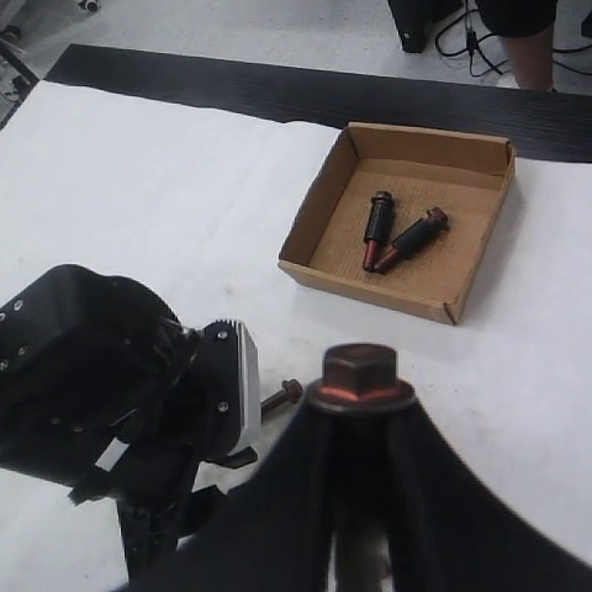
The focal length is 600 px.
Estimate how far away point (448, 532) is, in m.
0.071
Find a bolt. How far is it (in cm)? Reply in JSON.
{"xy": [291, 391], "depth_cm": 46.5}
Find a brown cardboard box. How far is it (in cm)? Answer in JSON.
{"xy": [453, 172], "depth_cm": 53.0}
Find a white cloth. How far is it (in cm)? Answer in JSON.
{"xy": [587, 387], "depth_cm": 41.2}
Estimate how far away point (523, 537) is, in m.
0.071
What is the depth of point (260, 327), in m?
0.521
